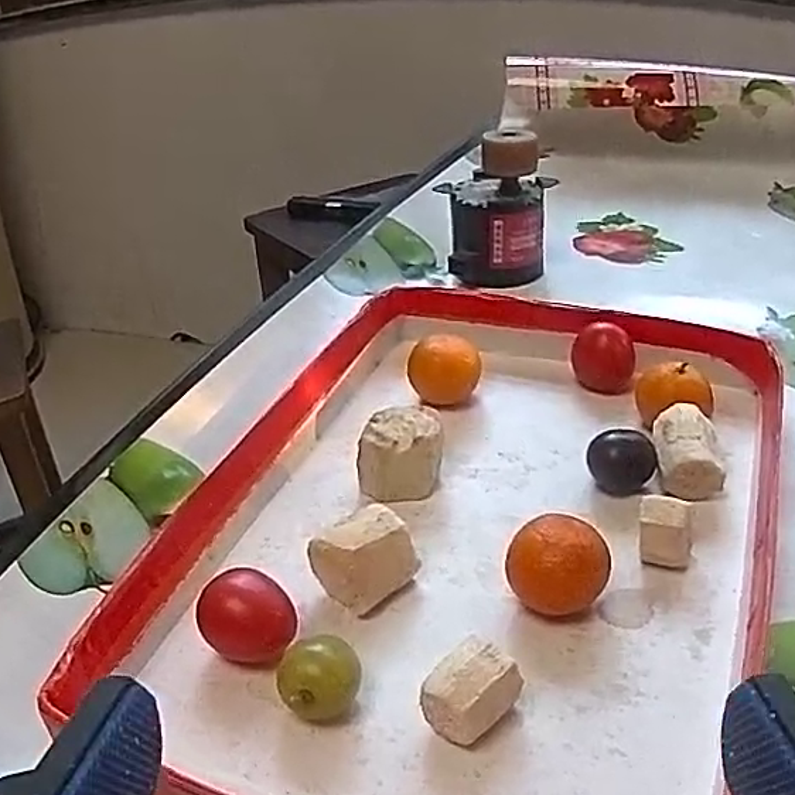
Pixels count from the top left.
If the dark plum is the reference, is the small dark red-labelled bottle closer to the camera or farther away?
farther
For a robot that picked up the red tomato seen at (245, 614), which way would it carry it to reach the small dark red-labelled bottle, left or right in the frame?
right
i want the red tomato seen at (245, 614) where the red-rimmed tray seen at (766, 515) is. how far left/right, up/down and forward/back in camera terms? (in centimetres) Positive means right and down and forward.
18.6, -2.9, 3.7
Would a person carrying the red-rimmed tray seen at (766, 515) over to the green fruit seen at (317, 679) have to move it toward the right or the left side of the photo?
left
Which way, up or down in the image, would the green fruit seen at (317, 679) have to slide to end up at the dark plum?
up
Keeping the dark plum where it is, which way must the red-rimmed tray seen at (766, 515) be moved to reach it, right or left?
left
